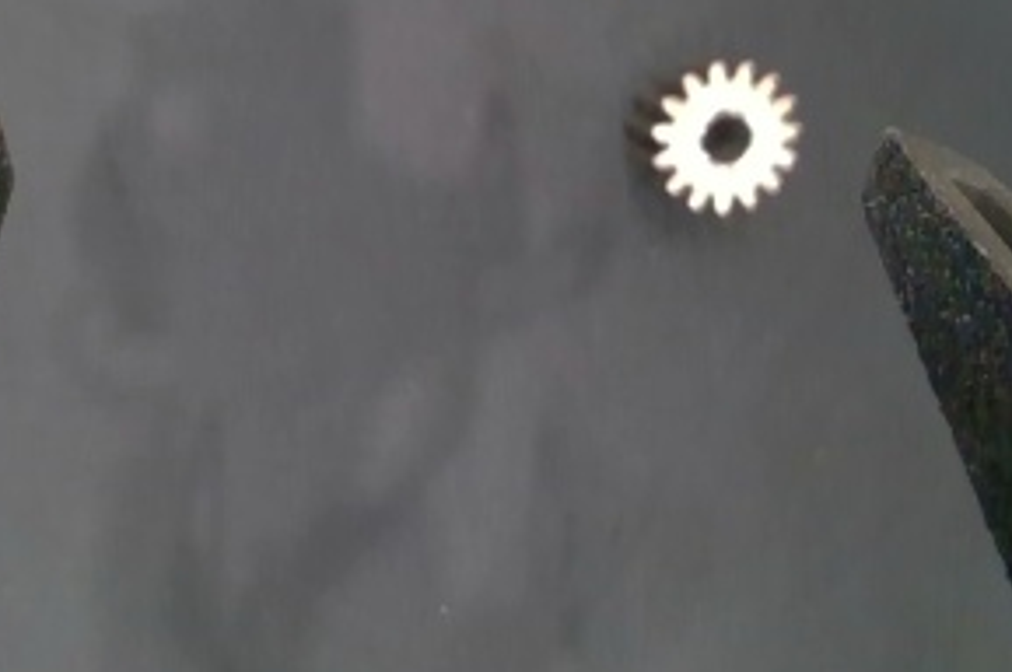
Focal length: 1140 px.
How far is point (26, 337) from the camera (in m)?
0.338
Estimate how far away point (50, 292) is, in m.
0.336
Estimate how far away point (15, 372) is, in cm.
33.9
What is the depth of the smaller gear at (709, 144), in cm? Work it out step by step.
Physical size ≈ 4.1 cm
Edges: (653, 166), (790, 114)
Size in the image = √((790 - 653)² + (166 - 114)²) = 147 px
Depth = focal length × physical size / size in the image = 1140 × 4.1 / 147 = 31.8 cm
